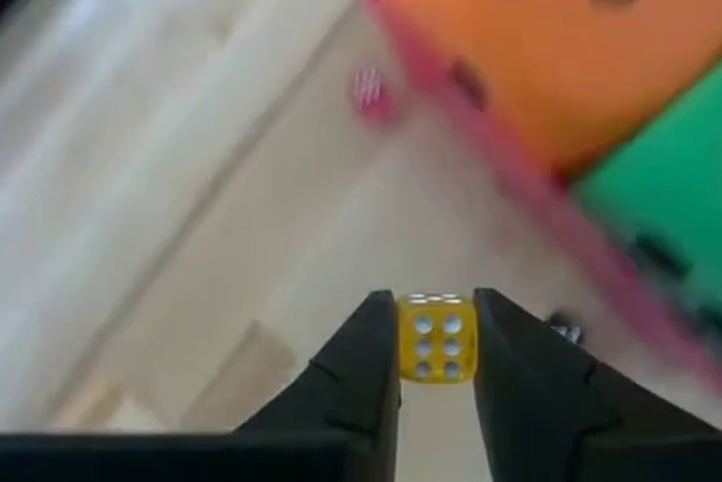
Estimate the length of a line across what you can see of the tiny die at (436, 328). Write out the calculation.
Physical span ≈ 1.5 cm
Edges: (436, 295), (436, 382)
Apparent span = 382 - 295 = 87 px
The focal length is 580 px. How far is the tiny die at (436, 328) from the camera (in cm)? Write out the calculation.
Distance = focal length × physical span / apparent span = 580 × 1.5 / 87 = 10.0 cm
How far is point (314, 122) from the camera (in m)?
0.238
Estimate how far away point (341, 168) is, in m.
0.233
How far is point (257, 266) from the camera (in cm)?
22.9
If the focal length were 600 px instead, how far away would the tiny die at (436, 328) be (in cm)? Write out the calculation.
Distance = focal length × physical span / apparent span = 600 × 1.5 / 87 = 10.3 cm
